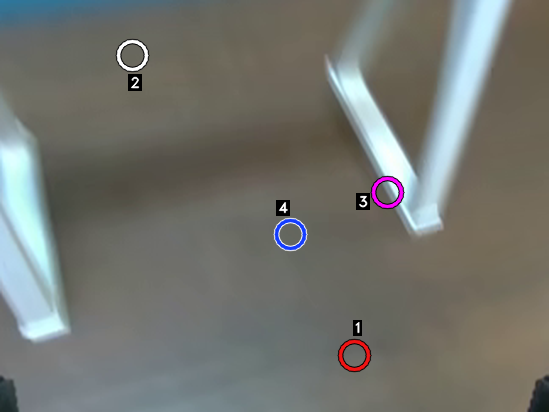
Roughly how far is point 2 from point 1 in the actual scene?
The estimated distance from point 1 to point 2 is 325 millimetres.
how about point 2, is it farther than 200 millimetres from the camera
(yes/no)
yes
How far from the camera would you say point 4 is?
Point 4 appears at a camera distance of 426 millimetres.
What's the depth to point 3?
In camera coordinates, point 3 has a depth of 452 millimetres.
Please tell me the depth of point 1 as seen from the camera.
The range from the camera to point 1 is 383 millimetres.
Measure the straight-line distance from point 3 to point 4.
The segment joining point 3 and point 4 has a length of 90 millimetres.
